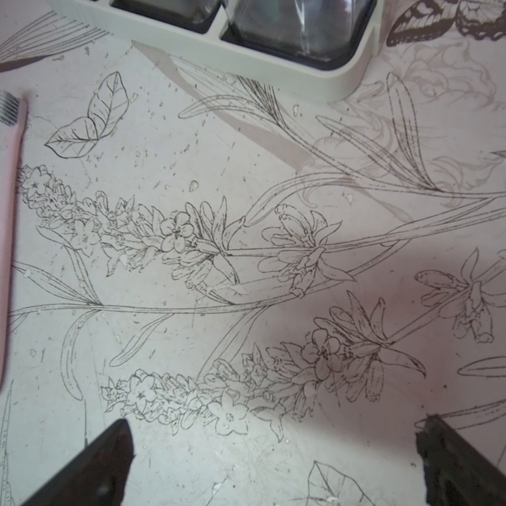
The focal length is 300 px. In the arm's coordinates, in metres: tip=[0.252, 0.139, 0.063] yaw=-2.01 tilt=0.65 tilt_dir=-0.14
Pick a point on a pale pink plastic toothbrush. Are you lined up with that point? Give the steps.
Pale pink plastic toothbrush: pixel (11, 107)
Going straight down, the gripper lands at: (302, 394)
Gap right in the image ≈ -0.188 m
Gap up in the image ≈ 0.159 m
Image right, in the arm's axes = (cos(yaw), sin(yaw)) = (cos(-2.01), sin(-2.01)) = (-0.425, -0.905)
Image up, in the arm's axes = (-sin(yaw), cos(yaw)) = (0.905, -0.425)
Move = gap right × image right + gap up × image up = -0.188 × (-0.425, -0.905) + 0.159 × (0.905, -0.425) = (0.224, 0.103) m
Target = tip + move = (0.252, 0.139) + (0.224, 0.103) = (0.476, 0.242) m
Length of the move = √(0.224² + 0.103²) = 0.247 m
Lined up (within 0.02 m)? 0.247 ≥ 0.02, so no
